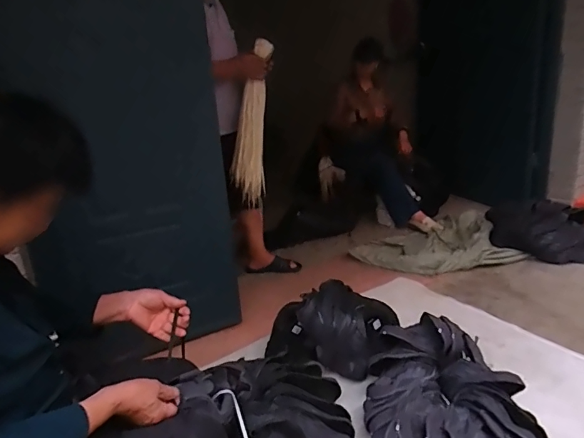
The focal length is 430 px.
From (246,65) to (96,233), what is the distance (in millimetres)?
880

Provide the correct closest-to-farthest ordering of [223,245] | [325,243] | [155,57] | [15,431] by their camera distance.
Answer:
[15,431] < [155,57] < [223,245] < [325,243]

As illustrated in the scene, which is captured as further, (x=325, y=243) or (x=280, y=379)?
(x=325, y=243)

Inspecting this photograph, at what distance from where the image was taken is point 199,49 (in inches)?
58.78

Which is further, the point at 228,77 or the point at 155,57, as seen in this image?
the point at 228,77

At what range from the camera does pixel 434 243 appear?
229.3 centimetres

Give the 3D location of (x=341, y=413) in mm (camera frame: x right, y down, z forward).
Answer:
(125, 500, 1116)

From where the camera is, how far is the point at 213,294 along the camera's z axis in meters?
1.741

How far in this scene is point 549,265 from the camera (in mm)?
2166

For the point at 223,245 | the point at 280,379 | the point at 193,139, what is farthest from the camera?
the point at 223,245

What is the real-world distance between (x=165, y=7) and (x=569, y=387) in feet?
5.652

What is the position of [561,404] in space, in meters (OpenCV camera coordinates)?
(0.780, 0.539, 1.292)

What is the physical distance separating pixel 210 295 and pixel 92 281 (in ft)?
1.514

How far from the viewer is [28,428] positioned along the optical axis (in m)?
0.567

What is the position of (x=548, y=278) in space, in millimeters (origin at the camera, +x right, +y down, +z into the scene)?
(1184, 275, 2063)

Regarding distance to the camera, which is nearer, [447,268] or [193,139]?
[193,139]

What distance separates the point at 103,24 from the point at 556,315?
6.277ft

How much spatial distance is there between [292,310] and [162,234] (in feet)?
1.827

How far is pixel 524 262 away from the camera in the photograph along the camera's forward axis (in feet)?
7.168

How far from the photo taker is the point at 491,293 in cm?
193.6

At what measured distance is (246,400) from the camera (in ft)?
3.594

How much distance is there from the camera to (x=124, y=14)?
4.158 ft

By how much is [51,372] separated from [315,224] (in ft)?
6.791
